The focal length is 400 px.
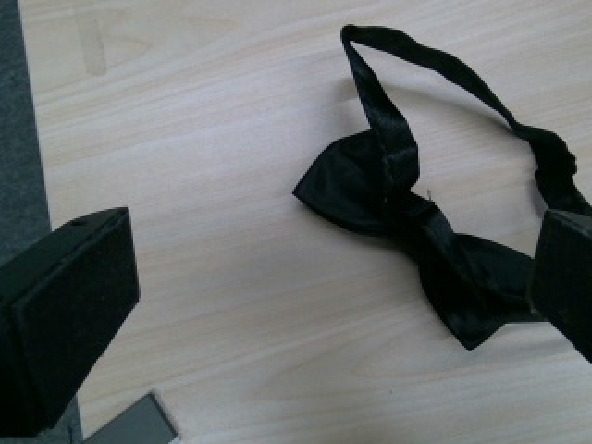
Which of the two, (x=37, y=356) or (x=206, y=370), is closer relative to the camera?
(x=37, y=356)

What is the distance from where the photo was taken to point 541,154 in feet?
0.569

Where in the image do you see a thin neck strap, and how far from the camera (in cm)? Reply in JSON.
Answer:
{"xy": [400, 161], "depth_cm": 14.4}

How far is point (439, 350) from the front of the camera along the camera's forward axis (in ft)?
0.535

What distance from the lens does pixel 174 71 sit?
18.8 cm

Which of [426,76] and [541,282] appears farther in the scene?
[426,76]

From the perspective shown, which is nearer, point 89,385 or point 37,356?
point 37,356

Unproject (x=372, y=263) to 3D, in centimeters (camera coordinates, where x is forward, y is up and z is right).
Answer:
(17.0, -1.8, 3.3)

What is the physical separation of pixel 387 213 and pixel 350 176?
0.073 ft

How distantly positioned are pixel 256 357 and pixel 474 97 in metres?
0.151

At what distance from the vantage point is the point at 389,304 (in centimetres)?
16.7

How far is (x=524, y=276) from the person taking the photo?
16.1 centimetres

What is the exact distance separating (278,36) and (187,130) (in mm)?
62

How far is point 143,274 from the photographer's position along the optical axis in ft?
0.565

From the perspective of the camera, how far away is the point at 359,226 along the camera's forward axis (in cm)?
16.5

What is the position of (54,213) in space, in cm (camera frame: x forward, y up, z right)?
(17.8, 0.4, -10.6)

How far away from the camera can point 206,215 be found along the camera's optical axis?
176 millimetres

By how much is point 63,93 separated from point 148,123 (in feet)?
0.142
